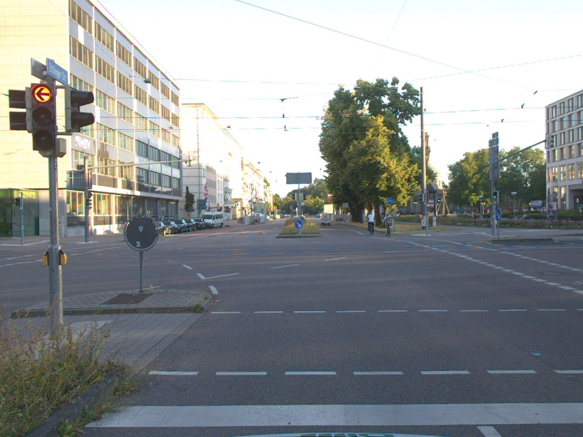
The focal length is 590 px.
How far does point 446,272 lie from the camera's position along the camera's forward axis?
15659 mm

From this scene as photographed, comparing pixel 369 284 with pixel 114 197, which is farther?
pixel 114 197

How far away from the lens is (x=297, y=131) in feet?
98.1

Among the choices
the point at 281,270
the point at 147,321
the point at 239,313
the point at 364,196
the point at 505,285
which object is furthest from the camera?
the point at 364,196

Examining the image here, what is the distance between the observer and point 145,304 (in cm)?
1022

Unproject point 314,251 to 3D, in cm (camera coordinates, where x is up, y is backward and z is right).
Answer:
(-129, -2420, 95)

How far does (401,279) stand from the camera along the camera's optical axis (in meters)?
14.4

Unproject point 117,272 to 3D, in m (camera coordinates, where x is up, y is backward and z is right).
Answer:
(-1.49, -17.11, -4.99)

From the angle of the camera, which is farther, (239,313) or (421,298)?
(421,298)

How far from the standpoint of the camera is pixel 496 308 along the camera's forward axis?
9.99 meters

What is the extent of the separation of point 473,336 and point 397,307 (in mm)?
2521

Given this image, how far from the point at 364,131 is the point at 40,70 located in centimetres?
6149

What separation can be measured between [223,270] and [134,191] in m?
58.5

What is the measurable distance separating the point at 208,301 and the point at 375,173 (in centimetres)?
4969

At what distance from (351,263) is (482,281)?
17.3 feet

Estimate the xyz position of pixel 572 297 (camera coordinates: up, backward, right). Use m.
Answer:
(-1.46, -11.13, 5.42)

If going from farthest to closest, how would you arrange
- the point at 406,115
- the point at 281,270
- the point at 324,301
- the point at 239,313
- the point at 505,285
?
the point at 406,115 > the point at 281,270 > the point at 505,285 > the point at 324,301 > the point at 239,313

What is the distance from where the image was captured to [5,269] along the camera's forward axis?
1943 centimetres

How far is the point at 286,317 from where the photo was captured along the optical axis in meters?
9.36

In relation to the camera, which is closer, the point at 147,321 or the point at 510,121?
the point at 147,321

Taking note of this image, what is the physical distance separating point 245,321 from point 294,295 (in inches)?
117

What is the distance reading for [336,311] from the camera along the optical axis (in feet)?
32.0

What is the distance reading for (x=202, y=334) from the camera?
8.05 metres
